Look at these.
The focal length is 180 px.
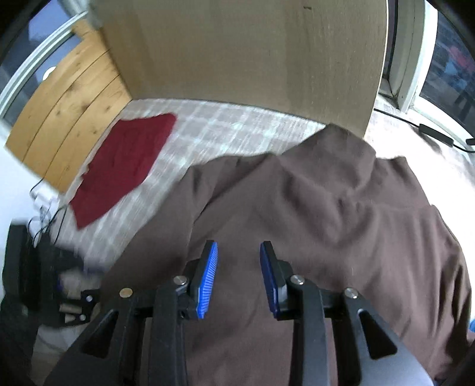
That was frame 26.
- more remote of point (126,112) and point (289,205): point (126,112)
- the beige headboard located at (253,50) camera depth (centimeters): 17
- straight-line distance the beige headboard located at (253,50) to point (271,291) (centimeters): 25
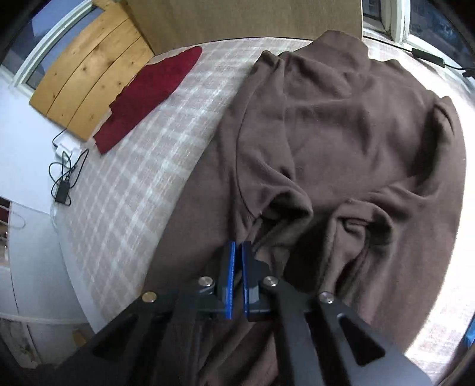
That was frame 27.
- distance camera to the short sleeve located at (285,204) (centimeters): 13
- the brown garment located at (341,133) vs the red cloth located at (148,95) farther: red cloth
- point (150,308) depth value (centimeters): 5
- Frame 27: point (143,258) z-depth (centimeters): 17
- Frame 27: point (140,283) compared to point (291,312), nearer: point (291,312)
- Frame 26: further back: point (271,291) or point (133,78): point (133,78)
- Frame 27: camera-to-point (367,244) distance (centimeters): 11
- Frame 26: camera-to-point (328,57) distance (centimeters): 13
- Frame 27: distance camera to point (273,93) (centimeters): 17
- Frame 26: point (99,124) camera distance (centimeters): 33
